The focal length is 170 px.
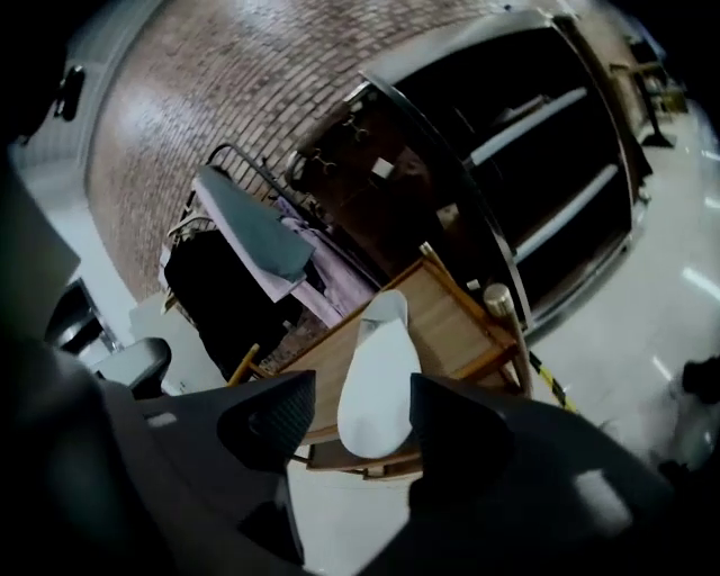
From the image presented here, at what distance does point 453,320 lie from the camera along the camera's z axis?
20.1cm

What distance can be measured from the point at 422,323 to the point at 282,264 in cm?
35.3

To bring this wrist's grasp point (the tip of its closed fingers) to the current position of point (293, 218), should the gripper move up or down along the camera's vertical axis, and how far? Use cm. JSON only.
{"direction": "up", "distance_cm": 28.3}

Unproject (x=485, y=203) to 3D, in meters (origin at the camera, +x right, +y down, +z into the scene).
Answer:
(0.276, -0.189, 0.305)

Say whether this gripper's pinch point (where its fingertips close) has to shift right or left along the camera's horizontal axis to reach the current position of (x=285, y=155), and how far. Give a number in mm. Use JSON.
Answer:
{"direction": "left", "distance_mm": 363}

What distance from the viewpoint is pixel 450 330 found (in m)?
0.19

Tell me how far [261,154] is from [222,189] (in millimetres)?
525

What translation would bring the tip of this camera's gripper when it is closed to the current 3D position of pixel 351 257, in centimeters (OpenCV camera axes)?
(-2.7, -16.3, 49.0)

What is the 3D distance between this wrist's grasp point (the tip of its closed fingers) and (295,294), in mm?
559

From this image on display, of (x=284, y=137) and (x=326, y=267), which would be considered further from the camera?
(x=284, y=137)

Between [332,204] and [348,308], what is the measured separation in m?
0.34

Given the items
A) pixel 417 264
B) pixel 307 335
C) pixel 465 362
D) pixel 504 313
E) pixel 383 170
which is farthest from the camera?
pixel 307 335

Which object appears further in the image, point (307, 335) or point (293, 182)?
point (307, 335)

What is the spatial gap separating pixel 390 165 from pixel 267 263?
1.216 feet

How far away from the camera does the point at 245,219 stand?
1.231ft

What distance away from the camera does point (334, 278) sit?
515mm

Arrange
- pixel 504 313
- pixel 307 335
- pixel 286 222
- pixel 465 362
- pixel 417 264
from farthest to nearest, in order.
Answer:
1. pixel 307 335
2. pixel 286 222
3. pixel 417 264
4. pixel 465 362
5. pixel 504 313

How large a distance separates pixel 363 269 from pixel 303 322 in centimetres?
69.6

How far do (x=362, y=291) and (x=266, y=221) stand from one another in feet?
1.11

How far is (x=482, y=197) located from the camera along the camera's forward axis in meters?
0.30

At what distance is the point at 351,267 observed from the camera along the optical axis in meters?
0.55

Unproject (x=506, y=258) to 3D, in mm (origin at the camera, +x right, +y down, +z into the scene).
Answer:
(383, -78, 363)

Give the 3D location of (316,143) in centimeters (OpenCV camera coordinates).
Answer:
(-9.8, -31.8, 30.1)

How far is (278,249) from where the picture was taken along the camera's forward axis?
1.316 feet

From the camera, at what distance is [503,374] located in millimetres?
263

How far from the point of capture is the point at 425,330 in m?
0.23

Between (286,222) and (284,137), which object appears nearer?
(286,222)
